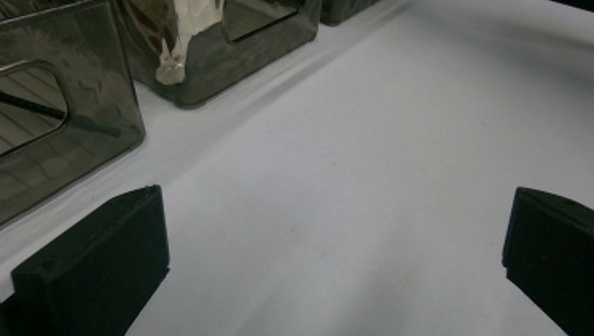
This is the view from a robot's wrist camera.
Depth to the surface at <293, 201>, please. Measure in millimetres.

174 millimetres

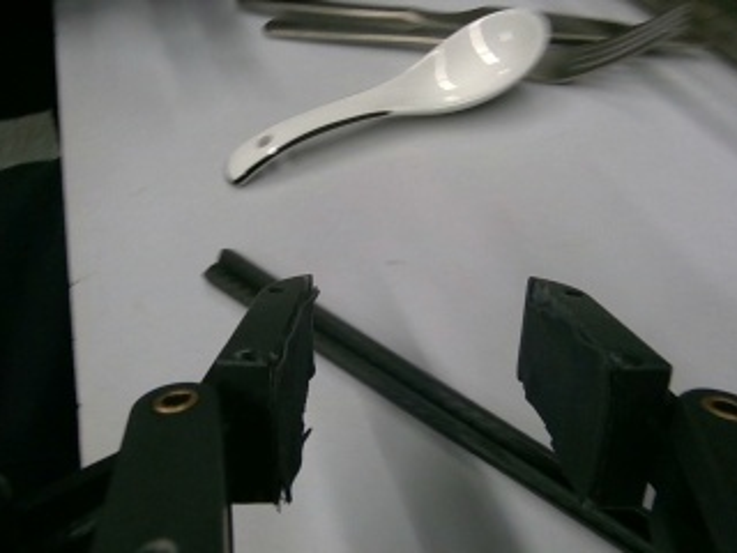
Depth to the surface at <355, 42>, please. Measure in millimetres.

240 millimetres

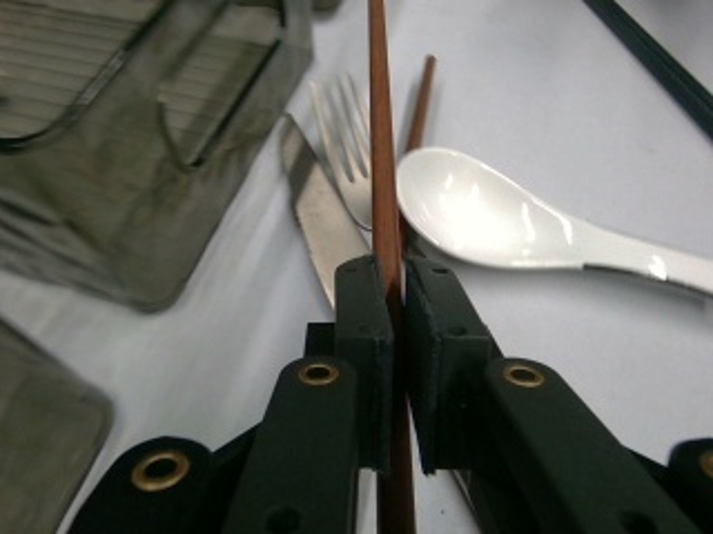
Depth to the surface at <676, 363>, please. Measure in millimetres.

151 millimetres

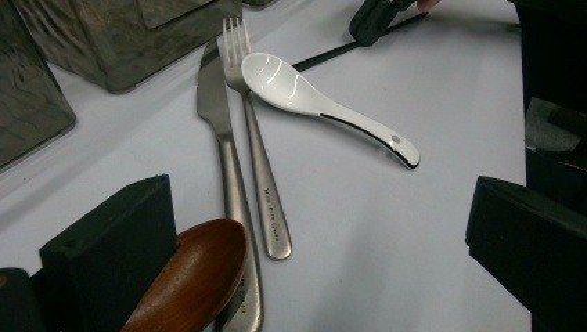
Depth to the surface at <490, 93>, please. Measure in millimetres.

260 millimetres

